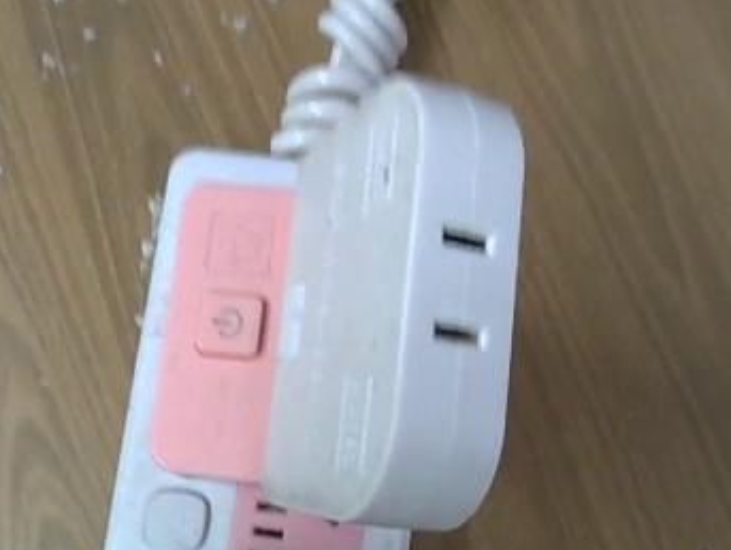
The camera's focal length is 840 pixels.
Query: What's the depth to the spot at (60, 94)?
Result: 0.272 m
Query: If you measured straight from the spot at (363, 231) to the spot at (629, 192) with a ruler, what would you get?
Result: 0.167 m
Query: Verify: the spot at (363, 231) has smaller depth from the camera than the spot at (28, 165). Answer yes or no.
Result: yes
Query: 0.1 m: is the spot at (410, 65) farther than that from the camera? Answer yes or no.
Result: yes
Query: what is distance of the spot at (653, 143) to the camera
Result: 0.272 m
Query: what depth is the spot at (659, 406) at
Result: 0.249 m
Query: What distance is the spot at (629, 192) from the camera at?
Result: 0.267 m
